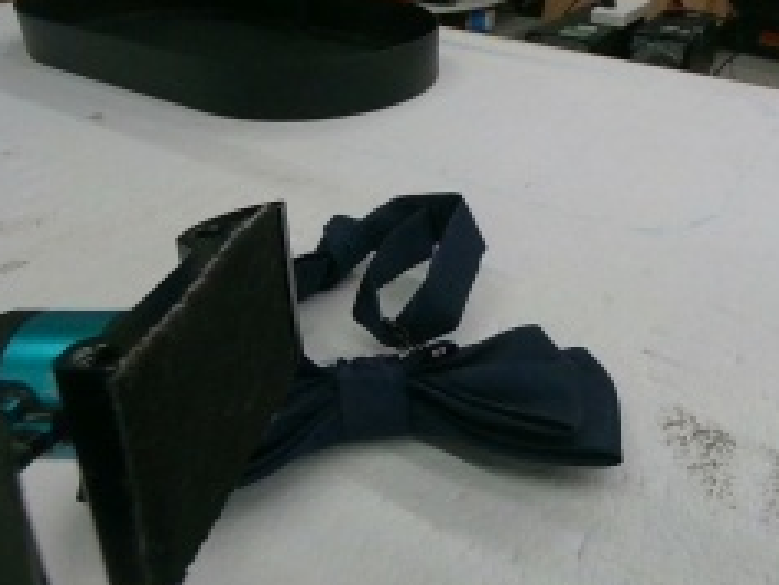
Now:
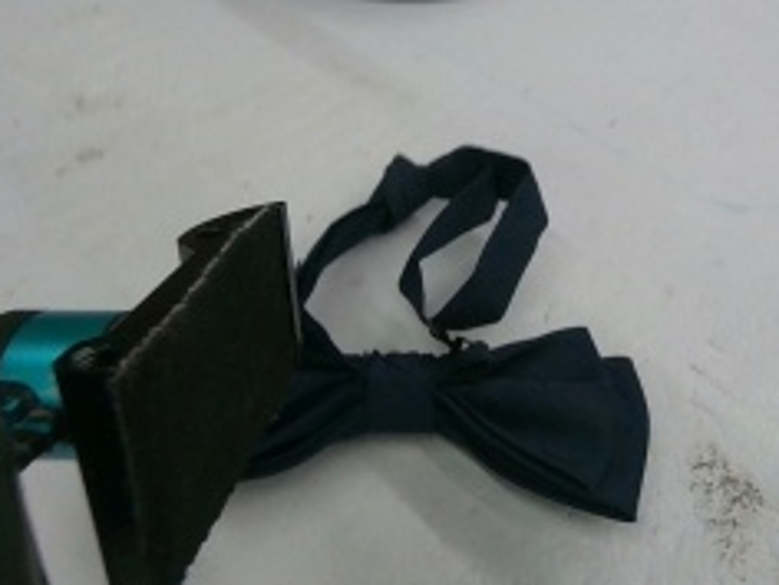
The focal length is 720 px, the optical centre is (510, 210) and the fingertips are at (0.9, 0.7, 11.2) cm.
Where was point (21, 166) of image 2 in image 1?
out of view
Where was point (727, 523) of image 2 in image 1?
[708, 465]
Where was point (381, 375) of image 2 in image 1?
[351, 375]
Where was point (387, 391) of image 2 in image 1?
[360, 389]
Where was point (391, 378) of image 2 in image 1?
[362, 376]
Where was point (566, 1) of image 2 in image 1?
[466, 105]
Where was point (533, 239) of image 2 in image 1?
[475, 258]
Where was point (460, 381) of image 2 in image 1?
[432, 370]
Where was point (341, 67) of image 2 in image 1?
[263, 172]
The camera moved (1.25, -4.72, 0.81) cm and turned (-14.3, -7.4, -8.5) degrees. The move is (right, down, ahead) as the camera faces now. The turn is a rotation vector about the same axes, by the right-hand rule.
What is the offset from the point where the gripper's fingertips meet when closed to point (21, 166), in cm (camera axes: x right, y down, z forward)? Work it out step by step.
In image 1: out of view, so can't triangulate
Depth ≈ 23.9 cm
Right of the camera ≈ -16.4 cm
Down from the camera ≈ -1.5 cm
Offset = (right, down, depth) - fingertips = (-16.4, -1.5, 23.9) - (0.9, 0.7, 11.2) = (-17.3, -2.2, 12.7) cm
If I closed now, would that point be between the fingertips? no
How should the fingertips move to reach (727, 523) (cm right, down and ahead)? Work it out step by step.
In image 1: (708, 465)
Lens distortion: small
Without the rotation = (708, 465) rotated by (14.3, 7.4, 8.5) degrees = (770, 314)
Shift in y = 314 - 523 = -209 px
Pixels from centre = 314 - 210 = 104 px
Depth = (focal length * move down - pixels from centre * move ahead) / shift = (720 * (-4.72) - 104 * 0.81) / (-209) = (-3398.4 - 84.24) / (-209) = -3482.64 / (-209) = 16.7 cm
Right of the camera = (x - centre x) * depth / focal length = (727 - 510) * 16.7 / 720 = 5.0 cm
Down from the camera = (y - centre y) * depth / focal length = (523 - 210) * 16.7 / 720 = 7.3 cm
Offset = (right, down, depth) - fingertips = (5.0, 7.3, 16.7) - (0.9, 0.7, 11.2) = (4.1, 6.6, 5.5) cm
If I closed now, would that point be between the fingertips? no
